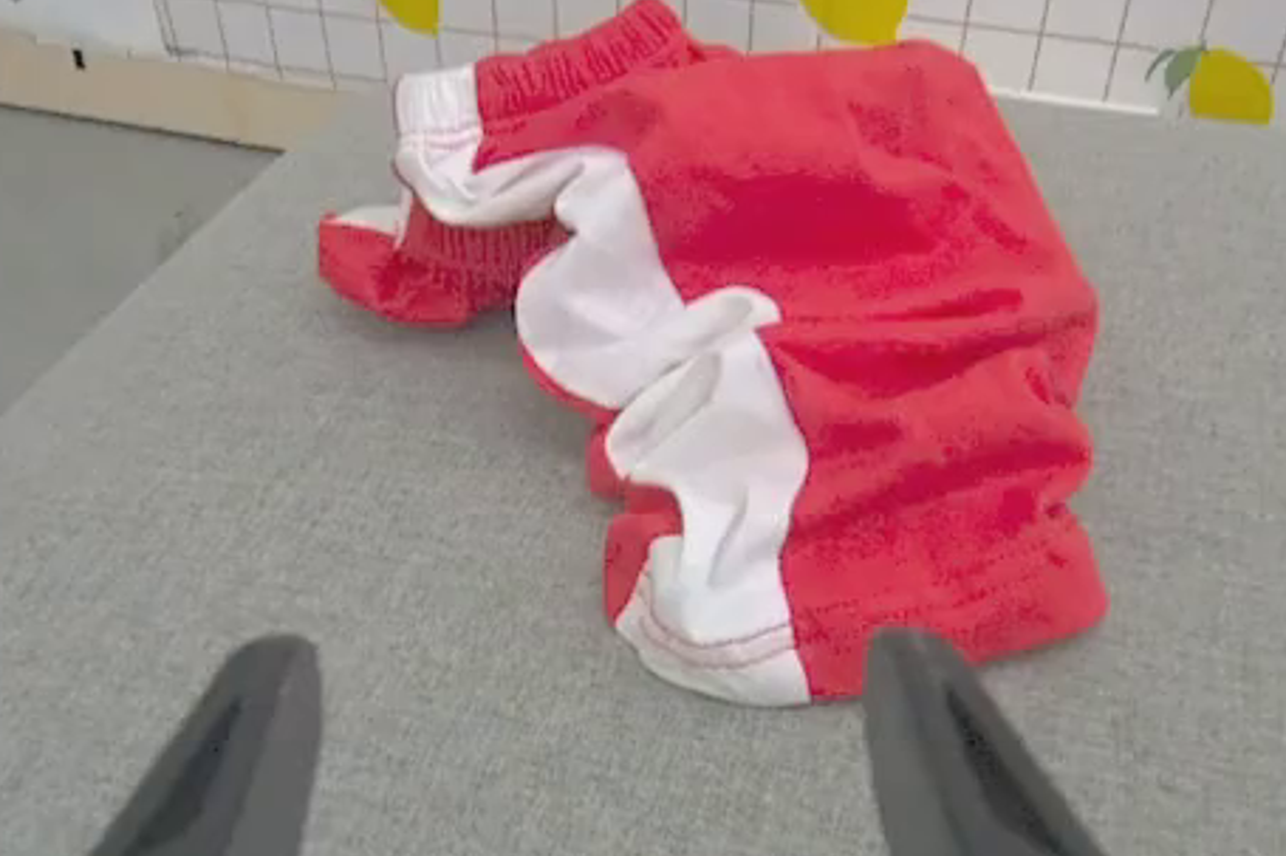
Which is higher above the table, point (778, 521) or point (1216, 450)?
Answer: The one that's higher is point (778, 521).
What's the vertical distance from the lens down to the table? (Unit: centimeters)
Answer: The camera is 21.8 centimetres above the table.
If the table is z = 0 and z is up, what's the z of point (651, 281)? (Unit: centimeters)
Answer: Measured up from the table, point (651, 281) is at 4.0 centimetres.
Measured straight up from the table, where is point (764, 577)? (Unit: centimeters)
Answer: Measured up from the table, point (764, 577) is at 2.4 centimetres.
